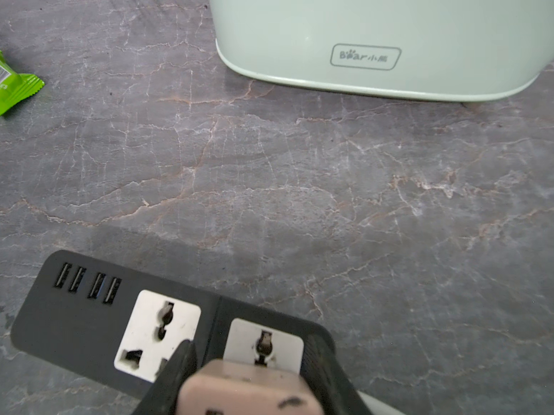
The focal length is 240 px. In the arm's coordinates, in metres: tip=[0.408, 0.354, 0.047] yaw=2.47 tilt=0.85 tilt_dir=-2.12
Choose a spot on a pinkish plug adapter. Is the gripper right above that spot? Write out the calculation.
Pinkish plug adapter: pixel (241, 396)
Where the gripper would land: (251, 350)
Gap right in the image ≈ 0.001 m
Gap up in the image ≈ -0.007 m
Image right, in the arm's axes = (cos(yaw), sin(yaw)) = (cos(2.47), sin(2.47)) = (-0.783, 0.622)
Image up, in the arm's axes = (-sin(yaw), cos(yaw)) = (-0.622, -0.783)
Move = gap right × image right + gap up × image up = 0.001 × (-0.783, 0.622) + (-0.007) × (-0.622, -0.783) = (0.004, 0.006) m
Goal = tip + move = (0.408, 0.354) + (0.004, 0.006) = (0.412, 0.360) m
Distance to move = √(0.004² + 0.006²) = 0.007 m
Lined up (within 0.02 m)? 0.007 < 0.02, so yes
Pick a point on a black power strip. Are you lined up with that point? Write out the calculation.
Black power strip: pixel (70, 319)
Where the gripper would land: (251, 350)
Gap right in the image ≈ -0.093 m
Gap up in the image ≈ 0.009 m
Image right, in the arm's axes = (cos(yaw), sin(yaw)) = (cos(2.47), sin(2.47)) = (-0.783, 0.622)
Image up, in the arm's axes = (-sin(yaw), cos(yaw)) = (-0.622, -0.783)
Move = gap right × image right + gap up × image up = -0.093 × (-0.783, 0.622) + 0.009 × (-0.622, -0.783) = (0.067, -0.065) m
Goal = tip + move = (0.408, 0.354) + (0.067, -0.065) = (0.475, 0.289) m
Distance to move = √(0.067² + (-0.065)²) = 0.093 m
Lined up (within 0.02 m)? 0.093 ≥ 0.02, so no
